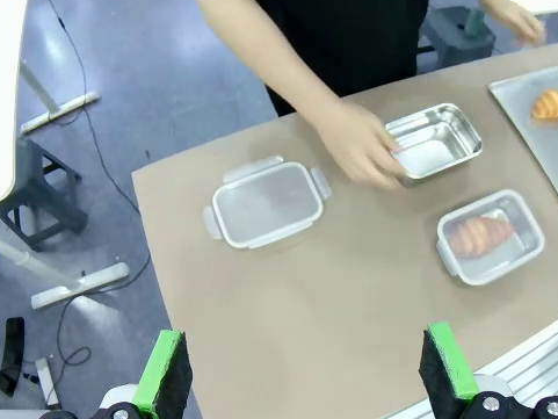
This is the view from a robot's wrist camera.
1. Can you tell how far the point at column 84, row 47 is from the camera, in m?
2.242 metres.
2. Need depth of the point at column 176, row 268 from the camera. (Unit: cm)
Looks like 73.9 centimetres.
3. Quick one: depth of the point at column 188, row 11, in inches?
About 89.9 inches from the camera.
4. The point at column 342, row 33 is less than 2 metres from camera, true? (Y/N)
Y
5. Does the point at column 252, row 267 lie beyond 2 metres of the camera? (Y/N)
N
